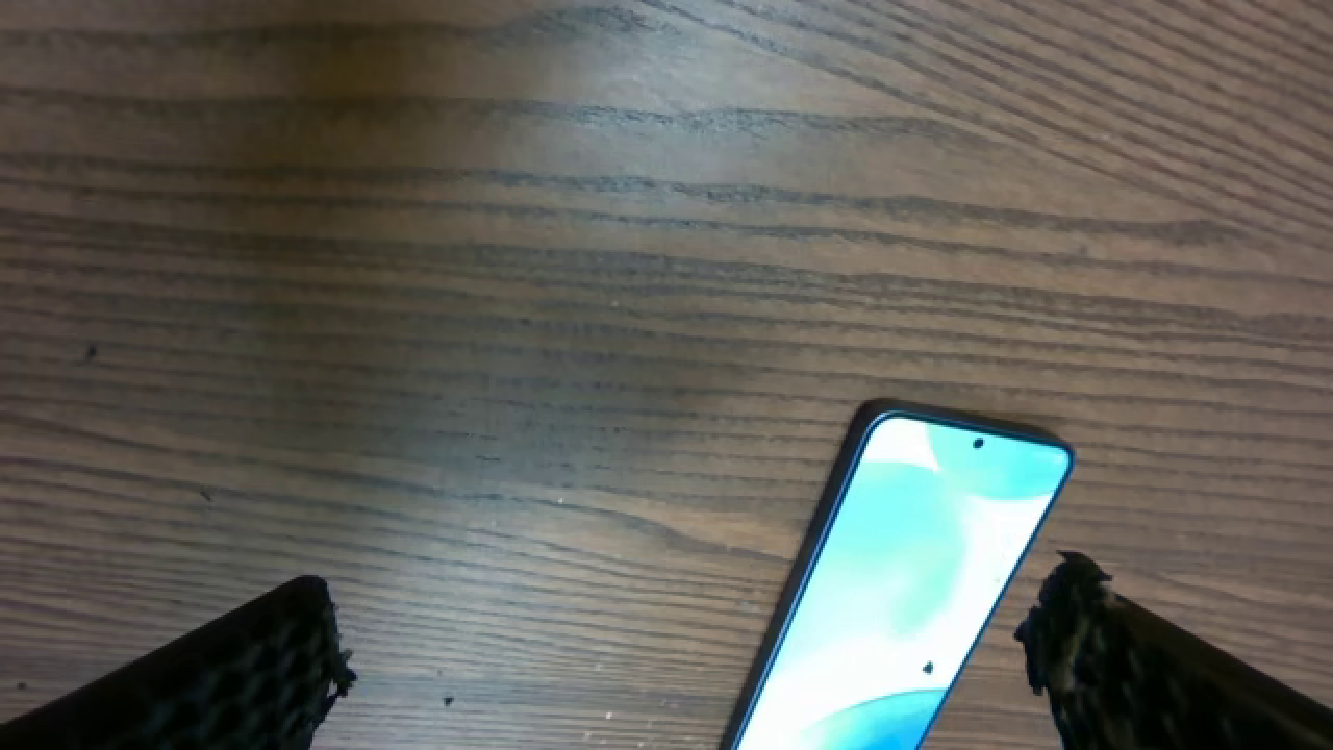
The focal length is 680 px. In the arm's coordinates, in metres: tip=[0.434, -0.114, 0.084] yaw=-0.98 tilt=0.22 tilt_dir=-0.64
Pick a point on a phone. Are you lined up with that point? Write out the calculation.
Phone: at (946, 480)
Spot straight below the gripper: (591, 379)
Offset right in the image ~ 0.106 m
Offset up in the image ~ -0.038 m
Image right, in the arm's axes = (cos(yaw), sin(yaw)) = (cos(-0.98), sin(-0.98)) = (0.557, -0.830)
Image up, in the arm's axes = (-sin(yaw), cos(yaw)) = (0.830, 0.557)
Move = offset right * image right + offset up * image up = 0.106 * (0.557, -0.830) + (-0.038) * (0.830, 0.557) = (0.028, -0.109) m
New position = tip + move = (0.434, -0.114) + (0.028, -0.109) = (0.462, -0.223) m
Length of the move = sqrt(0.028**2 + (-0.109)**2) = 0.113 m
Lined up (within 0.02 m)? 0.113 >= 0.02, so no
